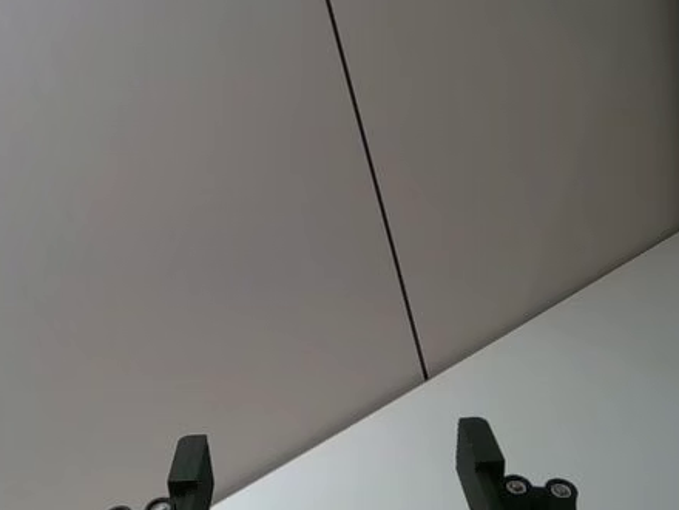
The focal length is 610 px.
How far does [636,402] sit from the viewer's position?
51.4 cm

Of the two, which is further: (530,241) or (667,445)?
(530,241)

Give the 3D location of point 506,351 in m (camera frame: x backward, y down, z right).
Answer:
(-0.634, 0.098, 0.170)

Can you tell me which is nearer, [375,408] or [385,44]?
[385,44]

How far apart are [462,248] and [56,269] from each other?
0.382 meters

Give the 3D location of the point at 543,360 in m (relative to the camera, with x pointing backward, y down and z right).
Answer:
(-0.601, 0.102, 0.197)

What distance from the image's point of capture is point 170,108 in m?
0.458

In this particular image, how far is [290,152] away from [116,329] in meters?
0.202

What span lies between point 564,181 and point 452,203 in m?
0.154

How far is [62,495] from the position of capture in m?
0.463

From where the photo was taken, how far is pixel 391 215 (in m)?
0.576

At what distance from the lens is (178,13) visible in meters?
0.449

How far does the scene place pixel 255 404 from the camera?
1.761ft

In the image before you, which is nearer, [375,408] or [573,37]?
[375,408]

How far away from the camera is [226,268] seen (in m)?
0.502

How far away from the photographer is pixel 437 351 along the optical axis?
24.88 inches

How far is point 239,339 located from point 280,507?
14.0 centimetres

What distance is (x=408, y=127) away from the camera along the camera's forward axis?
1.865 feet

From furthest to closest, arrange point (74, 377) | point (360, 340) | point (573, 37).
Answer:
point (573, 37) → point (360, 340) → point (74, 377)

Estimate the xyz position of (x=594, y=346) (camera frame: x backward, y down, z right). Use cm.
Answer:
(-60.2, 8.8, 24.6)

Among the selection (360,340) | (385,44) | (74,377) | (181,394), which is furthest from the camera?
(360,340)

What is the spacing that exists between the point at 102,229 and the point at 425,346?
1.103 feet

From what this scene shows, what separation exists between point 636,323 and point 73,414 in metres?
0.528
